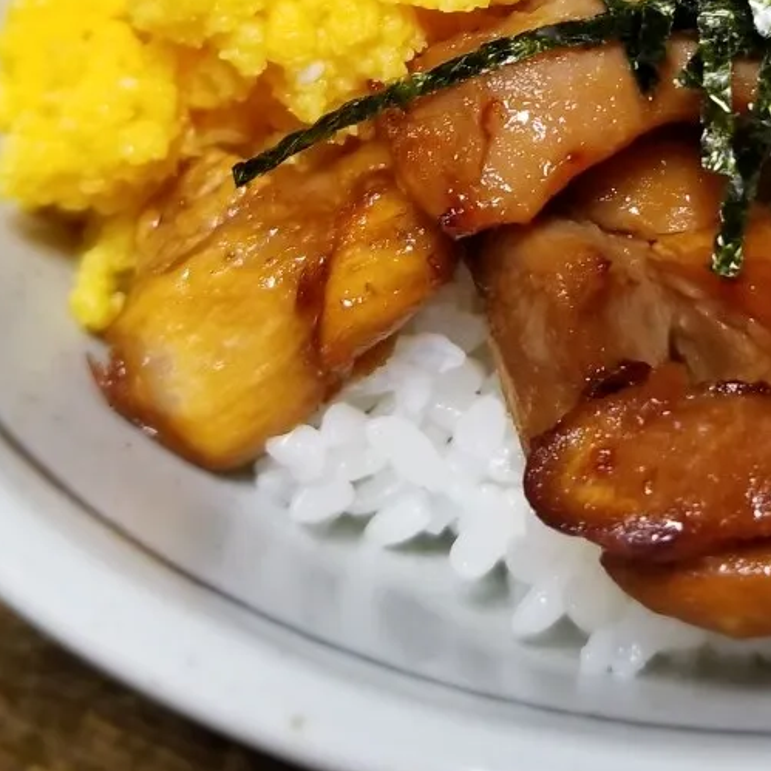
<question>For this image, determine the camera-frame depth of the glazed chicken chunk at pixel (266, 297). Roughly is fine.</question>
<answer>10 inches</answer>
